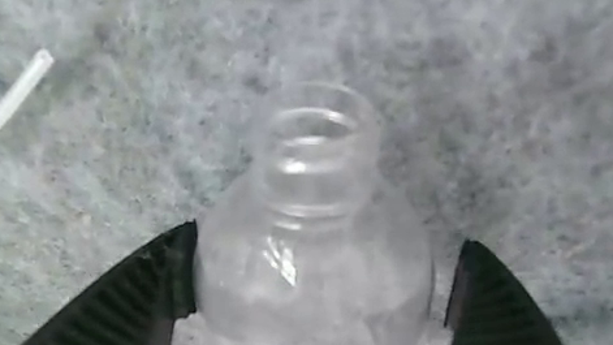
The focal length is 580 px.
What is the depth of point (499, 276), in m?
0.110
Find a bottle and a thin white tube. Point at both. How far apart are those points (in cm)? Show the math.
Bottle: pixel (314, 271), depth ≈ 11.4 cm
Thin white tube: pixel (33, 73), depth ≈ 11.0 cm
Gap across the image ≈ 6.5 cm
Depth gap = 11.4 - 11.0 = 0.4 cm
Distance = sqrt(gap across the image^2 + depth gap^2) = sqrt(6.5^2 + 0.4^2) = 6.5 cm
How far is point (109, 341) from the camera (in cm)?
9.6
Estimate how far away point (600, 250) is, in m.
0.113
